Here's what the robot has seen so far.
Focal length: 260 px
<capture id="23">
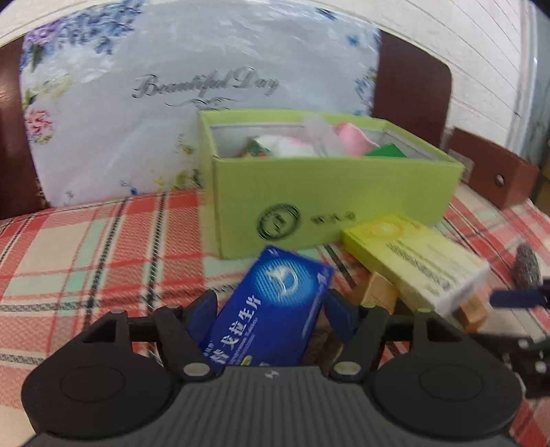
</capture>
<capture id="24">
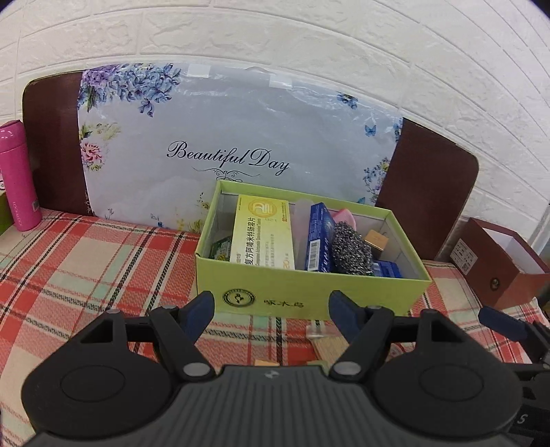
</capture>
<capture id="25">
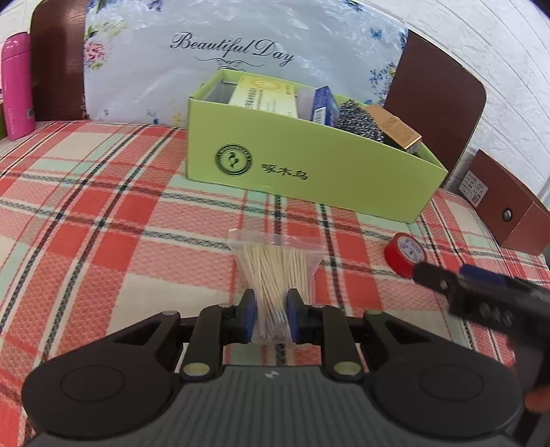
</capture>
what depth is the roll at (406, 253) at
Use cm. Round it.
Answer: roughly 23 cm
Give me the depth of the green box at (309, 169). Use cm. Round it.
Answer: roughly 24 cm
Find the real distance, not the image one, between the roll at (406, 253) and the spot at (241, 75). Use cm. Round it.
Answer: roughly 31 cm
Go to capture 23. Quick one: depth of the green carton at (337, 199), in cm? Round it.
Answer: roughly 20 cm
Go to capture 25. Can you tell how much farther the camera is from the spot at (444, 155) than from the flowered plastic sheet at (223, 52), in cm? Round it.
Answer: roughly 11 cm
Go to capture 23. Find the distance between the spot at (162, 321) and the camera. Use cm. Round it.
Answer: roughly 8 cm
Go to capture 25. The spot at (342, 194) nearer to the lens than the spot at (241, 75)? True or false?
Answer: true
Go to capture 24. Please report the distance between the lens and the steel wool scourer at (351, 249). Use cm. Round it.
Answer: roughly 28 cm
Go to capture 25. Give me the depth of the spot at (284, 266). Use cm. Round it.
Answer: roughly 18 cm
